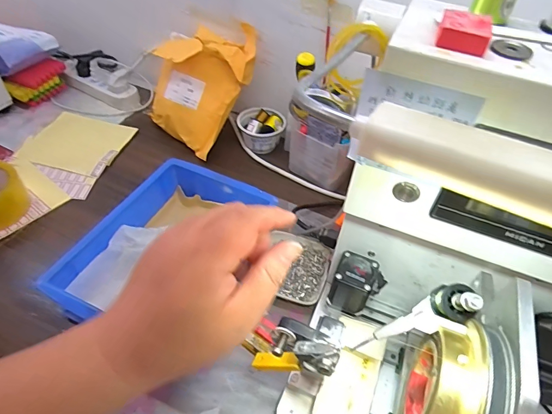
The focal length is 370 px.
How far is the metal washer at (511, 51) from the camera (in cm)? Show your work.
Edges: (490, 45), (533, 55)
True size ≈ 2.7 cm
Size in the image = √((533 − 490)² + (55 − 45)²) = 44 px
Depth = focal length × true size ÷ size in the image = 370 × 2.7 ÷ 44 = 22.7 cm
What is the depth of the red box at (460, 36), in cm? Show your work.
Edges: (438, 24), (491, 37)
True size ≈ 3.3 cm
Size in the image = √((491 − 438)² + (37 − 24)²) = 55 px
Depth = focal length × true size ÷ size in the image = 370 × 3.3 ÷ 55 = 22.2 cm
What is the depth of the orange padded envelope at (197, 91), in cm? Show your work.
Edges: (203, 25), (203, 160)
True size ≈ 22.5 cm
Size in the image = 160 − 25 = 135 px
Depth = focal length × true size ÷ size in the image = 370 × 22.5 ÷ 135 = 61.7 cm
